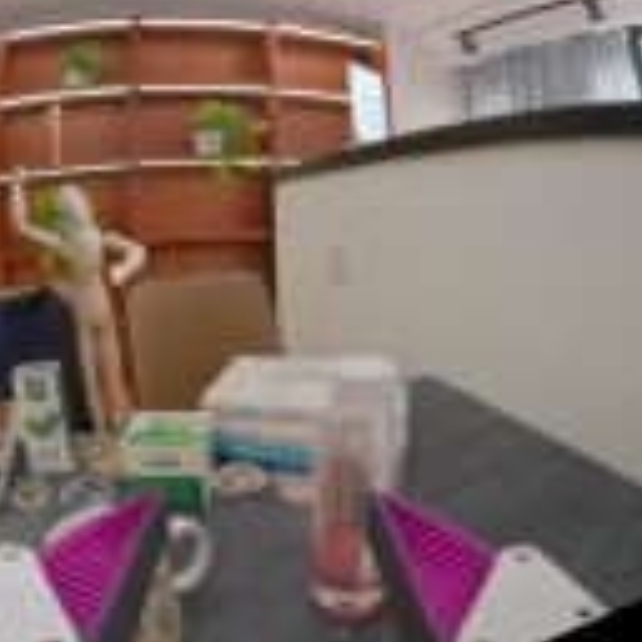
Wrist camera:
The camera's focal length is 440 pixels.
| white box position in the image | (278, 408) |
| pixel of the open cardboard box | can't see any open cardboard box |
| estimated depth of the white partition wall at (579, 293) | 0.48 m |
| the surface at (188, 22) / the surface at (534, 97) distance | 2.01 m |
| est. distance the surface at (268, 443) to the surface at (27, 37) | 2.59 m |
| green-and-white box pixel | (168, 453) |
